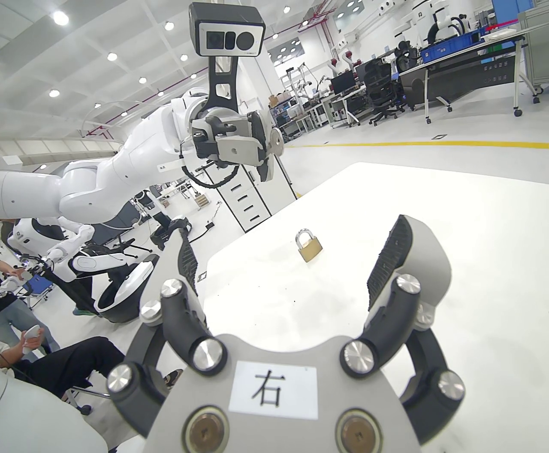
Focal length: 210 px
### What's the spatial distance between the spot at pixel x=420, y=173 and the small white label @ x=275, y=393, in millimetres? Roughly is fine.
~540 mm

### What's the range from the camera to the small silver metal key @ x=276, y=141, in millimetres? Roughly is fine.
The camera is 177 mm from the small silver metal key @ x=276, y=141.

### How far does the small white label @ x=275, y=393 lie from the point of view of this shot, in millimetres? Roughly is fine.
The depth is 49 mm.

### Say how far the small silver metal key @ x=276, y=141 is from the spot at pixel x=169, y=304. I need it in millimetres. Roughly is fine.
Around 148 mm.

### Is the spot at pixel x=416, y=141 nearer than 1400 mm to the camera or not? (yes/no)
No

### At what distance from the camera does the spot at pixel x=495, y=228 appear, in millimetres? Roughly is fine.
The camera is 259 mm from the spot at pixel x=495, y=228.

### Distance of the spot at pixel x=67, y=76 from camera < 2200 mm? (yes/no)
No

